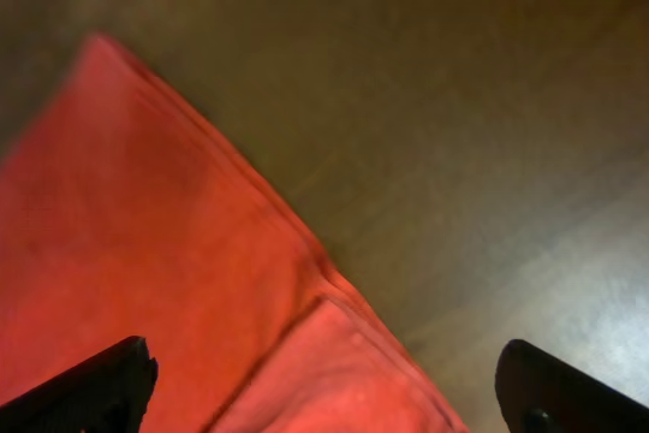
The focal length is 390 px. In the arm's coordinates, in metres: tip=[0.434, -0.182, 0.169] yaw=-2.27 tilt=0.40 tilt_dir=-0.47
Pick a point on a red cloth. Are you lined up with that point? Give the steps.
Red cloth: pixel (126, 236)
Spot straight below the gripper: (351, 257)
Gap right in the image ≈ -0.164 m
Gap up in the image ≈ 0.012 m
Image right, in the arm's axes = (cos(yaw), sin(yaw)) = (cos(-2.27), sin(-2.27)) = (-0.644, -0.765)
Image up, in the arm's axes = (-sin(yaw), cos(yaw)) = (0.765, -0.644)
Move = gap right · image right + gap up · image up = -0.164 · (-0.644, -0.765) + 0.012 · (0.765, -0.644) = (0.115, 0.118) m
New position = tip + move = (0.434, -0.182) + (0.115, 0.118) = (0.549, -0.064) m
Length of the move = √(0.115² + 0.118²) = 0.165 m
Lined up (within 0.02 m)? 0.165 ≥ 0.02, so no
